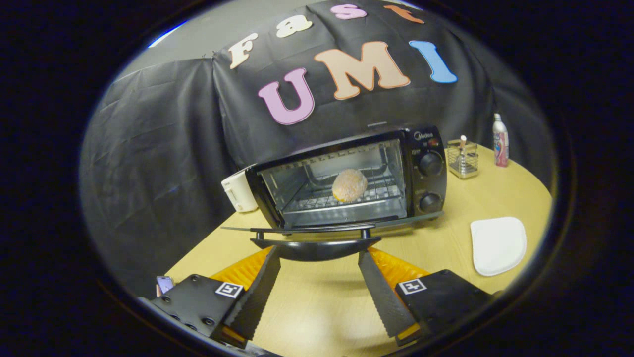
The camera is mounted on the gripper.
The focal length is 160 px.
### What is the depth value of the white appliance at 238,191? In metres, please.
That's 0.543 metres.

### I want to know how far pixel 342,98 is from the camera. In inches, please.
About 23.8 inches.

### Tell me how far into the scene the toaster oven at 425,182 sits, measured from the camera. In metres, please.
Approximately 0.205 metres.

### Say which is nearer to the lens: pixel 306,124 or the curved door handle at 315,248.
The curved door handle at 315,248 is nearer.

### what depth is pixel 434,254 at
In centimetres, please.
I'd estimate 18.7 centimetres.

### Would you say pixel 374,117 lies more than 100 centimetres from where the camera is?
No

